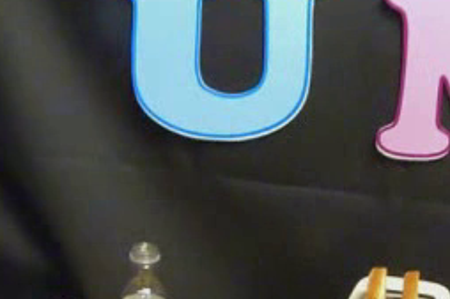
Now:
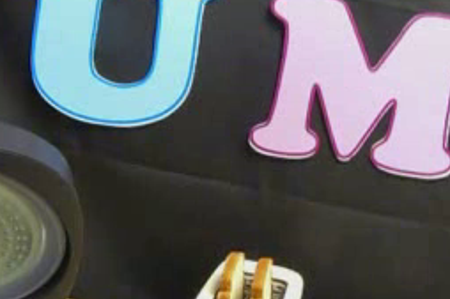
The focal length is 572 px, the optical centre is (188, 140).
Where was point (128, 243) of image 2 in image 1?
[254, 267]
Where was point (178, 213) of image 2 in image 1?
[306, 230]
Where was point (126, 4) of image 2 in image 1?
[229, 7]
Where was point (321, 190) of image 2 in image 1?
out of view
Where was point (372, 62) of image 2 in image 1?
out of view
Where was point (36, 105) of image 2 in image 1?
[142, 124]
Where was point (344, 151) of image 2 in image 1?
out of view
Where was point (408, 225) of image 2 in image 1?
out of view
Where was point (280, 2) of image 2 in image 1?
out of view
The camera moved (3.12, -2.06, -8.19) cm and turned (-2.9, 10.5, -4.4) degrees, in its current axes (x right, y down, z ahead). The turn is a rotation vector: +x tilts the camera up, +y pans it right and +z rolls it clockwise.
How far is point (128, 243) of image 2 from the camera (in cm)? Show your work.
Same point in image 1: (254, 267)
Lens distortion: too large to triangulate
Depth: about 101.1 cm
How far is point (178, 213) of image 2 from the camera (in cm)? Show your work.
Same point in image 1: (306, 230)
Lens distortion: too large to triangulate
Depth: about 99.3 cm
